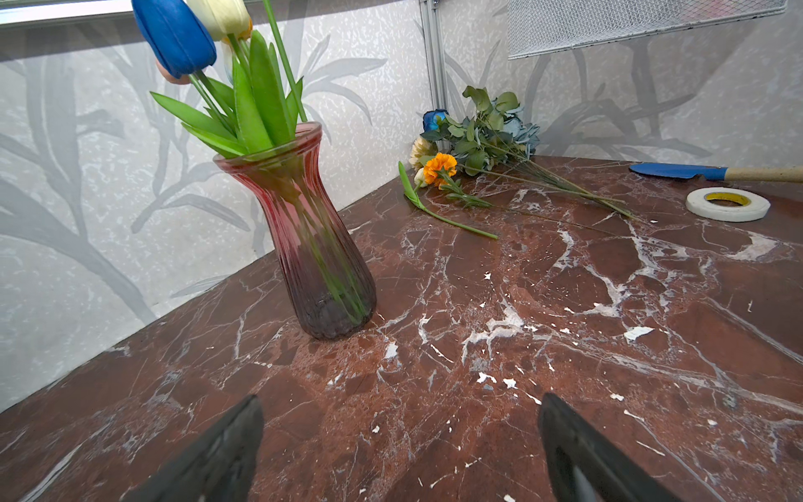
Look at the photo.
### Scanning the photo from top to bottom, which of the blue tulip near [174, 32] or the vase would you reach first?
the blue tulip

### Starting at the camera, which would the arm touch after the longer straight move, the yellow tulip near [224, 16] or the vase?
the vase

### If this were one lens of a stereo pair, which would show the larger disparity between left and right images: the vase or the blue tulip near [174, 32]?
the blue tulip

### Suppose a toss meant for the blue tulip near [174, 32] hit the vase instead. Did it go wide to the left or right of the target, as seen by the camera?
right

### Sweeping a vertical line from the image's left edge toward its right, would it reach the blue tulip near [174, 32] before the vase?
yes

### Which way, right or left, is the correct direction to pan the camera to centre the yellow tulip near [224, 16]?
left

